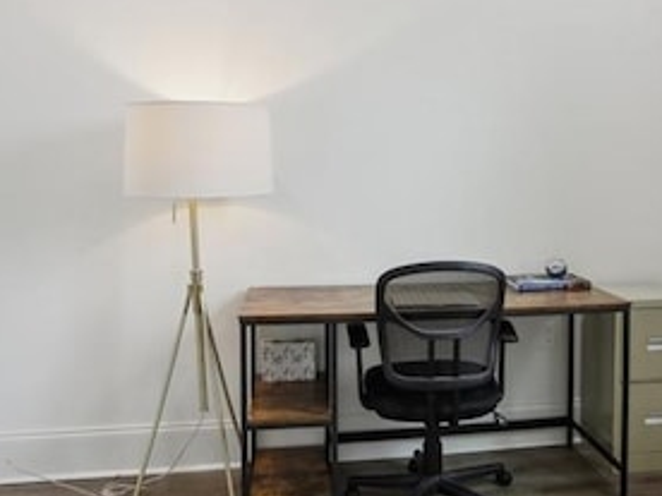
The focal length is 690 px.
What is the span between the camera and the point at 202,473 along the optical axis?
3.15 m

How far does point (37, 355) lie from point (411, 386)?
1.59m

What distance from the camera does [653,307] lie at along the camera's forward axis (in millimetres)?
2704

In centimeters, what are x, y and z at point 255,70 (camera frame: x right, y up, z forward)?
(-30, 77, 300)

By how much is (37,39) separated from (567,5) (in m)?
2.27

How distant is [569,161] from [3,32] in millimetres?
2437

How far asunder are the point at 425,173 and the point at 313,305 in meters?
0.81

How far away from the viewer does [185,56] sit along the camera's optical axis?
3.00 m

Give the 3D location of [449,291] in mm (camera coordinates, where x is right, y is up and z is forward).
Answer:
(422, -146, 2387)

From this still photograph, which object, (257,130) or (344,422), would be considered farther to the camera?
(344,422)

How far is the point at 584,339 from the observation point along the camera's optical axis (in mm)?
3076

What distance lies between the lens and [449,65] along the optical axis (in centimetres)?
301

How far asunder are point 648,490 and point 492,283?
114 cm

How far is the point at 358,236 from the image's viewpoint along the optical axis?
10.1ft

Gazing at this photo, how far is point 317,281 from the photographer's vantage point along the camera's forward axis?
3.11 meters

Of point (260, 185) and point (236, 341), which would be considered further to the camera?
point (236, 341)

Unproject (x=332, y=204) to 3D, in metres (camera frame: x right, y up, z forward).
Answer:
(0.02, 0.20, 3.07)

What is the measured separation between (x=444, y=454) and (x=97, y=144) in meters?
1.99

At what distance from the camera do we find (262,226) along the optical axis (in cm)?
308

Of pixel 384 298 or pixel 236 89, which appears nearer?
pixel 384 298

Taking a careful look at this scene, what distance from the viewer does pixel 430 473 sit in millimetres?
2631
